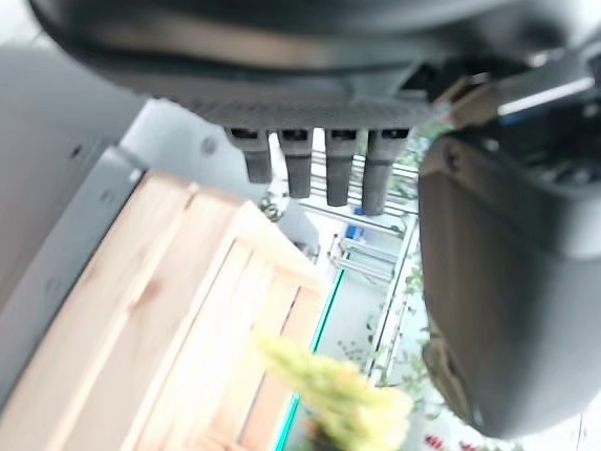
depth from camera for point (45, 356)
Point (45, 356) has a depth from the camera of 30.1 cm.
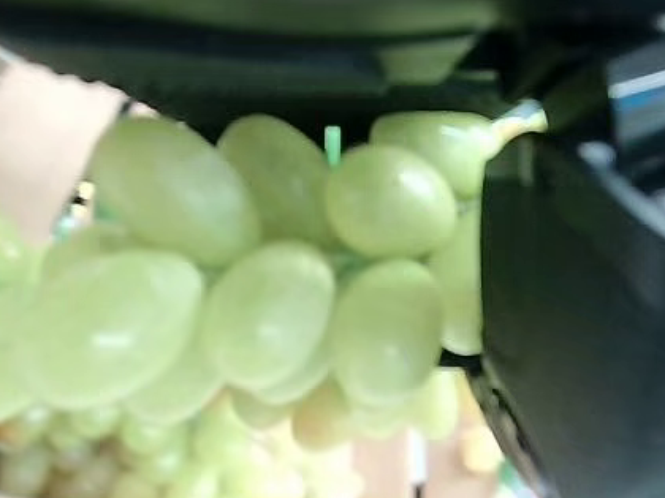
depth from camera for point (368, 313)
Point (368, 313) has a depth from the camera of 7.7 cm.
